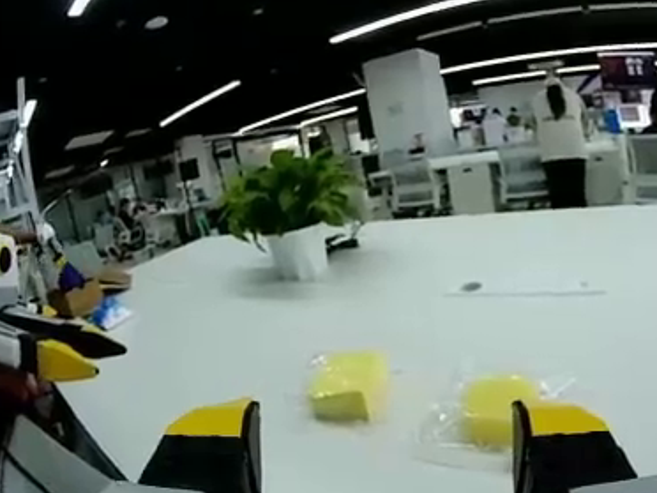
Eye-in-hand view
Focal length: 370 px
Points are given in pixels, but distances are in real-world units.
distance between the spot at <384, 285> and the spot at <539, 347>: 15.7 inches
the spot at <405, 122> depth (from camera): 213.6 inches
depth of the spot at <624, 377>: 11.9 inches
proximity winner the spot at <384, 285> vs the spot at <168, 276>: the spot at <384, 285>
